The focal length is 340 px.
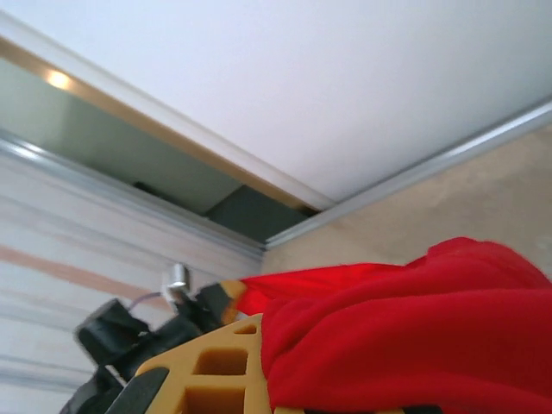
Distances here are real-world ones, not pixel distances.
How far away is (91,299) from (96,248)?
12.6cm

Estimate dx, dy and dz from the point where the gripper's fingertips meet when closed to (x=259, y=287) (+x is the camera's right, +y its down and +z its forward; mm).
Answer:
(-22, 87, 403)

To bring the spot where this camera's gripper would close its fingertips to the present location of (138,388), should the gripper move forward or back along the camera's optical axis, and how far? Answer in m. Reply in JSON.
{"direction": "back", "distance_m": 0.036}

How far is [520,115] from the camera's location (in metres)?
0.574

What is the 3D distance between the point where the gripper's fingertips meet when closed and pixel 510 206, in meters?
0.560

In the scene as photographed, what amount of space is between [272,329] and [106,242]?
91.1cm

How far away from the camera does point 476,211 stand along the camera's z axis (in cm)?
56.1

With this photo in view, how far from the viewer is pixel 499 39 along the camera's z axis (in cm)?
52.8

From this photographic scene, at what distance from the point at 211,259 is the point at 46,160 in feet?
1.665

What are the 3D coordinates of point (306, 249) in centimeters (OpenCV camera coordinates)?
(8.7, 12.0, 91.0)

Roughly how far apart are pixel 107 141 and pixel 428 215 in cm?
326.5

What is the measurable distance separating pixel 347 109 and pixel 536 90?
32.9 cm

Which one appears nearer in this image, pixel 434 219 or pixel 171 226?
pixel 434 219

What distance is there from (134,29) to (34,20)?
19.1 cm

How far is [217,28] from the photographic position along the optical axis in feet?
1.903

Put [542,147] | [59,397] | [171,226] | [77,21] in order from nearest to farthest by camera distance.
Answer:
[542,147] → [77,21] → [59,397] → [171,226]

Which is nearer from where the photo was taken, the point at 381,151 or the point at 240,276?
the point at 381,151

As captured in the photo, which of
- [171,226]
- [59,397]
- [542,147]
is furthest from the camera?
[171,226]

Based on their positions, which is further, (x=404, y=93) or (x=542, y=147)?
(x=404, y=93)

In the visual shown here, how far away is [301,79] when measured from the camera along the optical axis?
2.115ft

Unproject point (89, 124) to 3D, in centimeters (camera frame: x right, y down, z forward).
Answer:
(-168.1, -73.0, 307.0)

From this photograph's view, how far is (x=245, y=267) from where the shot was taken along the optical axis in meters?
1.097

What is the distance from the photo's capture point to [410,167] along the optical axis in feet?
2.599

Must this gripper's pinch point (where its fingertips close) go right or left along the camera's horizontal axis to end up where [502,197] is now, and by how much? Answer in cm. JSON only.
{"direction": "right", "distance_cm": 36.2}

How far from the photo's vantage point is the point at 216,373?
0.244ft

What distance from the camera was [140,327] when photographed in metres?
0.458

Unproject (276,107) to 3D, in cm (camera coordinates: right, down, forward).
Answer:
(0.5, -20.5, 71.3)
